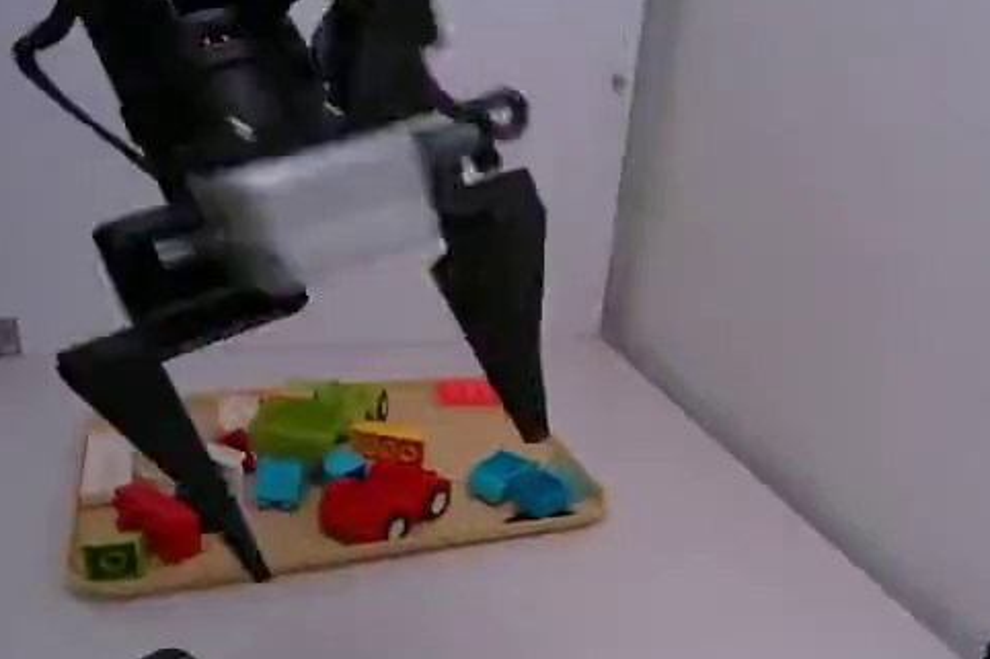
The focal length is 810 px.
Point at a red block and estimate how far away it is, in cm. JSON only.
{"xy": [148, 510], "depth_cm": 52.0}
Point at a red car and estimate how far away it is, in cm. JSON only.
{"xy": [376, 508], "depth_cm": 56.6}
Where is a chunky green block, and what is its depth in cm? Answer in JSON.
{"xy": [118, 559], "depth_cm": 49.6}
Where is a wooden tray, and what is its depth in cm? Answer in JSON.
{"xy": [465, 436], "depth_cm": 73.6}
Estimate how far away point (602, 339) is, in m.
1.04
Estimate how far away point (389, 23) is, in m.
0.21
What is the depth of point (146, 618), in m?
0.48
